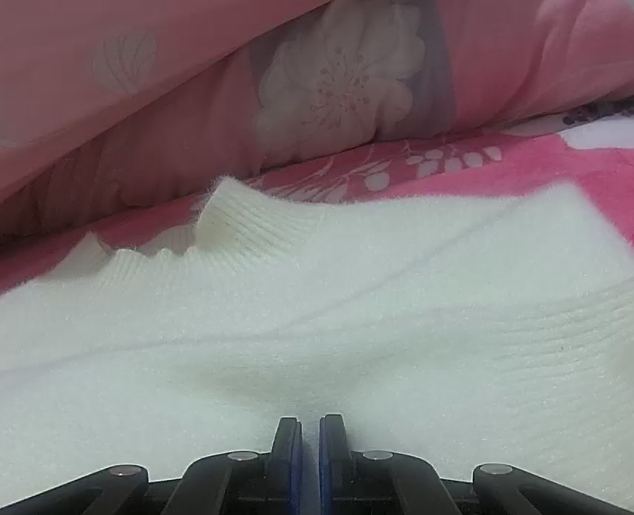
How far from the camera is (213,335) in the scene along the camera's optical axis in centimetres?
18.9

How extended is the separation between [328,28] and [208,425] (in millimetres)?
278

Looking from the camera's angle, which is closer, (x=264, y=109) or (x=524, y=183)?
(x=524, y=183)

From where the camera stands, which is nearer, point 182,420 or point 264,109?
point 182,420

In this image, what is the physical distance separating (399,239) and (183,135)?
210mm

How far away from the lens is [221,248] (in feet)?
0.89

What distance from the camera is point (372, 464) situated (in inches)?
3.74

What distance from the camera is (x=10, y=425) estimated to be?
16.6cm

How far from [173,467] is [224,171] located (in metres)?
0.27

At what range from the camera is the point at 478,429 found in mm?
128

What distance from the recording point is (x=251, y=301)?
0.693 feet

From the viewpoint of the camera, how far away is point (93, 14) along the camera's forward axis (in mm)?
257

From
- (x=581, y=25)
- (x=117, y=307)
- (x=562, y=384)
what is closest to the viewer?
(x=562, y=384)

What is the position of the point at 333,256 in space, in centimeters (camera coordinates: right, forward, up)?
(0.7, 22.2, 0.1)

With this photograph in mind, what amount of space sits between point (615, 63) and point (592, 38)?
0.03 metres

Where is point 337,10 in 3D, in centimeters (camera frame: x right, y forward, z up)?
(1.3, 34.0, 16.5)

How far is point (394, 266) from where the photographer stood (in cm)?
20.1

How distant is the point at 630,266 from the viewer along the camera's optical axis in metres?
0.16

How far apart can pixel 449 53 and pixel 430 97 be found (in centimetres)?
3.3

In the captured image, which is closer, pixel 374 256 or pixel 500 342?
pixel 500 342

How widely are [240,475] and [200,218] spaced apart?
199 mm

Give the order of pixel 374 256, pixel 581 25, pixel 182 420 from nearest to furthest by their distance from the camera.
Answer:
pixel 182 420 < pixel 374 256 < pixel 581 25

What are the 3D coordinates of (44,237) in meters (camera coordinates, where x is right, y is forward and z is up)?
(-0.223, 0.411, 0.020)
